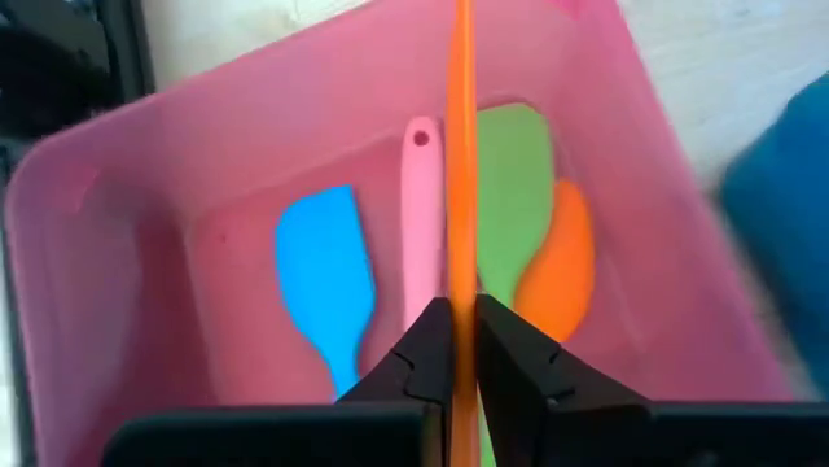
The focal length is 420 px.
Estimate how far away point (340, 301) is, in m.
0.19
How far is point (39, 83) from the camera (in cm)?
15.7
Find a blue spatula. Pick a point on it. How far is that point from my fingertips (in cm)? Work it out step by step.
Where the fingertips would meet: at (456, 310), depth ≈ 11.0 cm
Blue spatula: at (324, 279), depth ≈ 19.1 cm
Forward = object depth − fingertip depth = 19.1 − 11.0 = 8.1 cm
Right of the fingertips ≈ -5.3 cm
Down from the fingertips ≈ 0.0 cm
Straight-line distance = √(forward² + right² + down²) = √(8.1² + (-5.3)² + 0.0²) = 9.7 cm
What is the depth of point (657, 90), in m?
0.17
